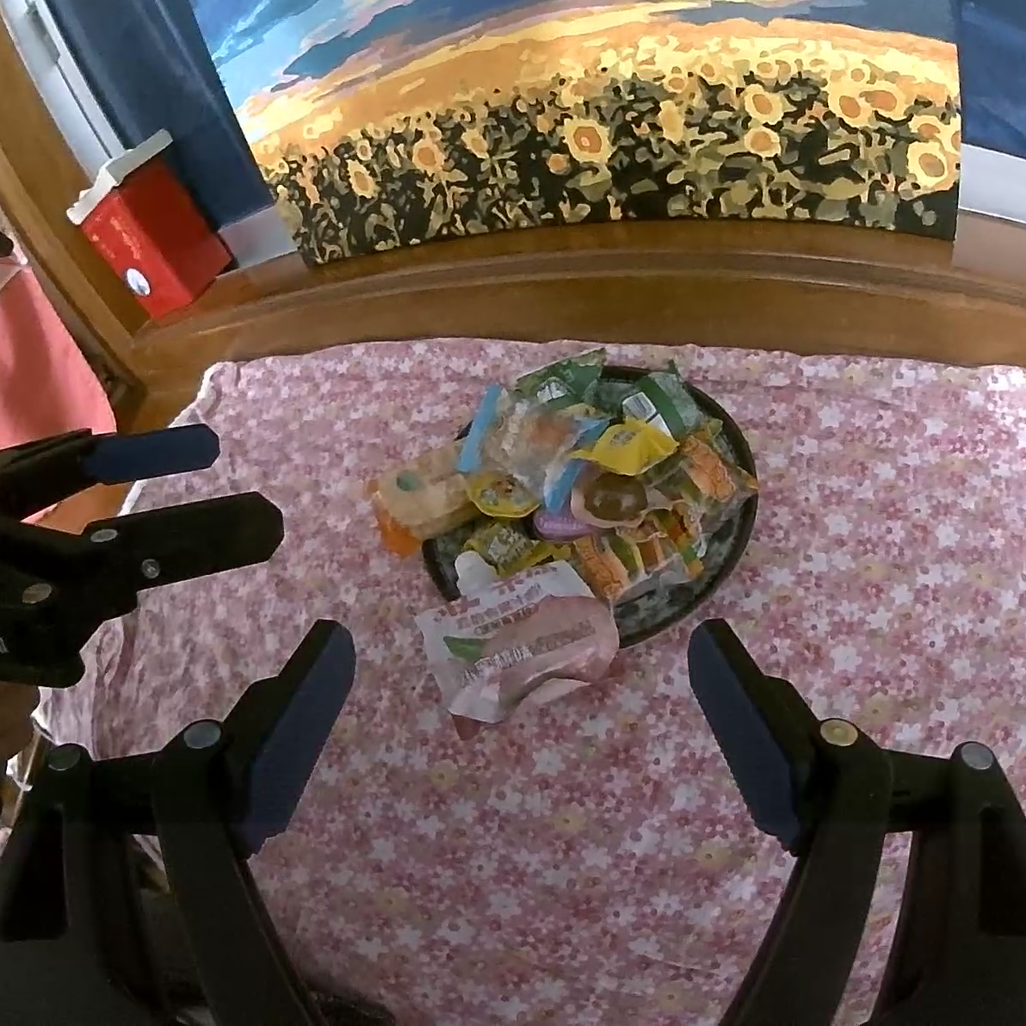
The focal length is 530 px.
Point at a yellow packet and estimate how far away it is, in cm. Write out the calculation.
Position in the image: (630, 448)
Endpoints: (609, 427), (639, 473)
Span in pixels = sqrt((639 - 609)^2 + (473 - 427)^2) = 55 px
Actual span ≈ 2.5 cm
Depth = focal length * actual span / span in pixels = 530 * 2.5 / 55 = 24.1 cm
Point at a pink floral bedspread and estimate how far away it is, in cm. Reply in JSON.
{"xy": [960, 561], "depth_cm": 18.6}
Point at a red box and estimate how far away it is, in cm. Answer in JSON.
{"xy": [137, 212], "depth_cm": 42.8}
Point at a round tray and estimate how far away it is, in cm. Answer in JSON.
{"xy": [644, 615], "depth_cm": 22.6}
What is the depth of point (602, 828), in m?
0.180
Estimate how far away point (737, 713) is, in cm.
8.6
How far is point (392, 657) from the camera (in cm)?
25.6
